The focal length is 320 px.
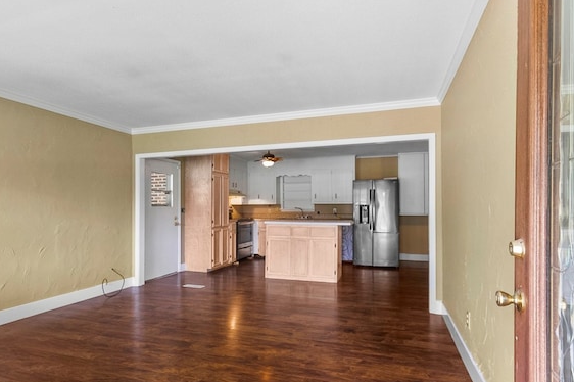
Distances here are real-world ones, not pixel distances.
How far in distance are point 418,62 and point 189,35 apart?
1.85m

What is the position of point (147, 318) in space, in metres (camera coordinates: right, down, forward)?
(-1.53, 1.40, 3.58)

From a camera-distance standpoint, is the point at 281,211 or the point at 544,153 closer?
the point at 544,153

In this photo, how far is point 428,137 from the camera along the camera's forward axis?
3.69m

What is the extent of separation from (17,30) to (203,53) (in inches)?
48.4

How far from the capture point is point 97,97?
143 inches

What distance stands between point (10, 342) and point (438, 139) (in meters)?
4.72

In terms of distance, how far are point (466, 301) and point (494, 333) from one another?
28.3 inches

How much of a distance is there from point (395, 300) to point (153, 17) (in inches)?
155

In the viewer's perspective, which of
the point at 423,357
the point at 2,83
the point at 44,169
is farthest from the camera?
the point at 44,169

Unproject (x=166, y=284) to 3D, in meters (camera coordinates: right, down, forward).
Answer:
(-1.86, 1.45, 5.07)

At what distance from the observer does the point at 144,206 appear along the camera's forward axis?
16.8 feet

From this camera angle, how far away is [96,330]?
129 inches

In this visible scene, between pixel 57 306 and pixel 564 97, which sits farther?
pixel 57 306

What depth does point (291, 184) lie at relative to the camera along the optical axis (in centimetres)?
799

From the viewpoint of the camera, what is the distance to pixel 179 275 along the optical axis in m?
5.73

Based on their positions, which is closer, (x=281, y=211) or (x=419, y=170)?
(x=419, y=170)

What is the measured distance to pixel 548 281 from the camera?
0.77 m

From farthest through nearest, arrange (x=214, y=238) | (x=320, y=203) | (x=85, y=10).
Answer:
(x=320, y=203)
(x=214, y=238)
(x=85, y=10)

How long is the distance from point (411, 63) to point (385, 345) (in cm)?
245

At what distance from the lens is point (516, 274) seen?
0.89 metres

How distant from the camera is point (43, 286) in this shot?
3.82 m

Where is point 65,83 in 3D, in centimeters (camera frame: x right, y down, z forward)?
(-217, -106, 322)
